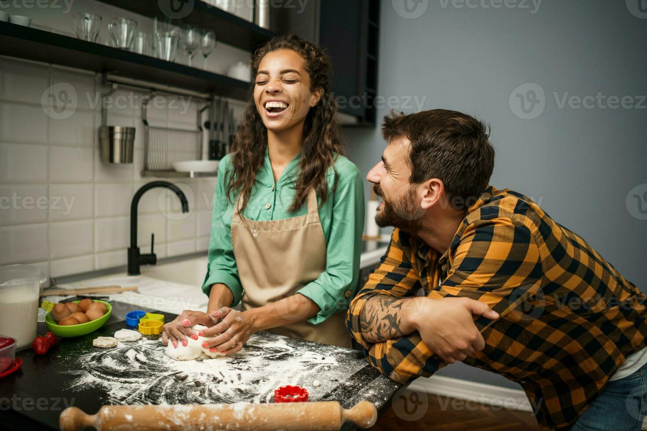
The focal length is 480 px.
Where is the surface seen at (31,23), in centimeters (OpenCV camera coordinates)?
(-92, -60, 152)

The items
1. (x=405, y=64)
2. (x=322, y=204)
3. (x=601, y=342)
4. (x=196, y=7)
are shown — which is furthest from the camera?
(x=405, y=64)

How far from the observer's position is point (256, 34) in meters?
2.14

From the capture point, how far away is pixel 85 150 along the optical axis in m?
1.77

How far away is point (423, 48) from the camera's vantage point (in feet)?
9.66

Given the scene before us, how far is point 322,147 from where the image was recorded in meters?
1.49

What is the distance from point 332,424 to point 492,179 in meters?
2.40

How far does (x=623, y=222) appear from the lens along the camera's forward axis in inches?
100

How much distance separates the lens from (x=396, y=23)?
9.87ft

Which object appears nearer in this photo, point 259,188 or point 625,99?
point 259,188

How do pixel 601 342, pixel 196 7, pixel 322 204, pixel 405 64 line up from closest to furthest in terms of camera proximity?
pixel 601 342, pixel 322 204, pixel 196 7, pixel 405 64

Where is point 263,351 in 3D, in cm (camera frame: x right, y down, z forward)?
(-14, 32, 114)

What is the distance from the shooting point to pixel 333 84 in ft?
8.46

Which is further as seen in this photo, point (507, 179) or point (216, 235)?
point (507, 179)

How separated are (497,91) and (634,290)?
5.89ft

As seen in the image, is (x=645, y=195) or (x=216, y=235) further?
(x=645, y=195)

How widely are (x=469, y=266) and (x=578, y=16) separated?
2.23 m

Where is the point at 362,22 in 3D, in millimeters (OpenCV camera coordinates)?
(230, -1131, 2818)

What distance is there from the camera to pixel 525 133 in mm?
2721

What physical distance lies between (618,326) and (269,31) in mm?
1800

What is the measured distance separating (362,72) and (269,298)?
1.85 metres

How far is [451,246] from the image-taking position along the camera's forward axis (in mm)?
1105

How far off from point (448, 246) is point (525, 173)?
5.88ft
